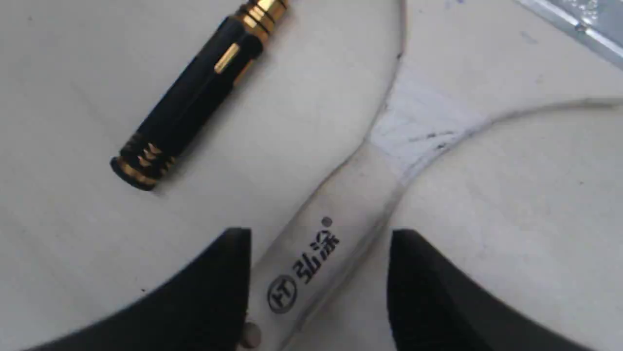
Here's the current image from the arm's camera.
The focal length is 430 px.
Prompt: If the end effector travels 50 millimeters straight along where it's pointed, does it stop short of the paintbrush at (350,195)?
Response: no

Prompt: Which way should the end effector shift to line up with the paintbrush at (350,195), left or right? Answer in a sentence.
Response: Pretty sure it's right.

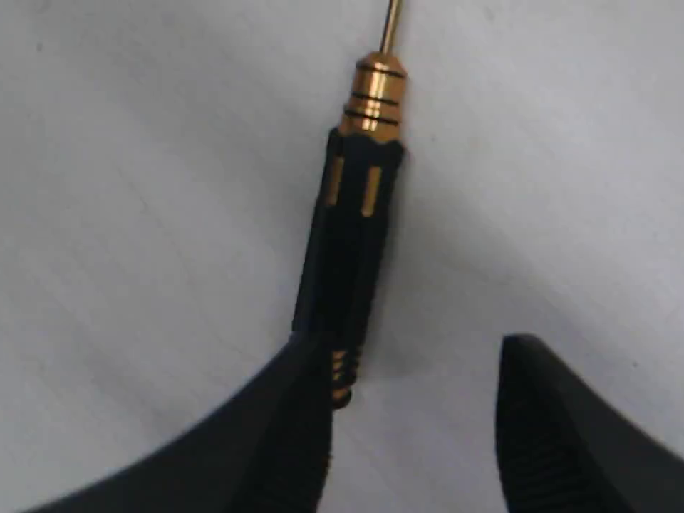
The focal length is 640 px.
Prompt: If the end effector travels 10 millimeters straight along where it's pointed, does it stop short of the screwdriver at (353,228)?
Response: yes

Prompt: Which way should the end effector shift to line up with the screwdriver at (353,228), left or right? Answer in a sentence.
Response: Pretty sure it's left.

